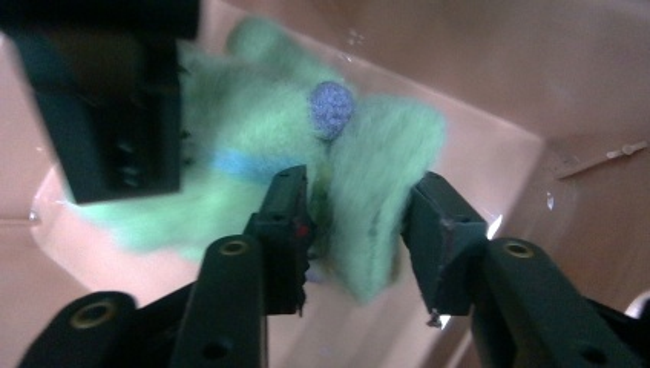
Input: depth from camera for the fuzzy green glove at (253, 131)
Write numbers in words.
Output: Twelve centimetres
Input: What is the distance between the camera and pixel (373, 60)? Write numbers in words.
Output: Sixteen centimetres
Input: In three-dimensional space, how far apart are pixel (218, 52) and the fuzzy green glove at (253, 131)? Write numbers in words.
Output: Nine centimetres
Input: closest to cam between pixel (440, 333) and pixel (218, 52)?
Output: Pixel (440, 333)
Input: Work out how far pixel (246, 115) is from the camera's viewpoint. Write numbers in words.
Output: Twelve centimetres
Input: dist pixel (246, 115) to pixel (373, 60)? Write numbers in words.
Output: Seven centimetres
Input: Give the 3D distance separating pixel (316, 270) and pixel (440, 333). Write numbers in words.
Output: Six centimetres
